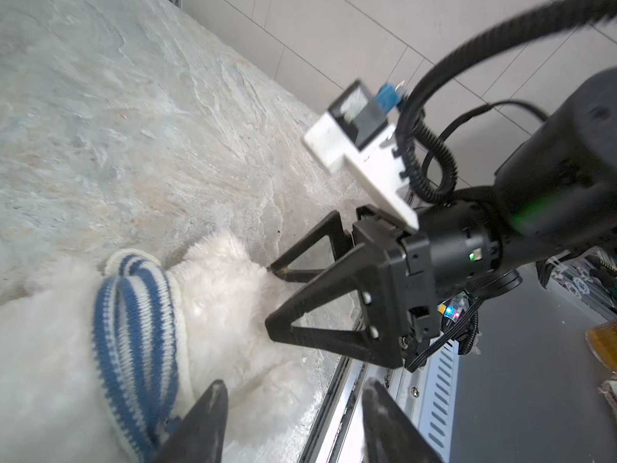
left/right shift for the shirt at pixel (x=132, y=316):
Left by 9.2 centimeters.
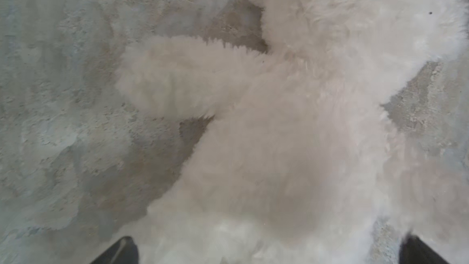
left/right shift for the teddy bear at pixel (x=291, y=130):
Right by 1.4 centimeters.
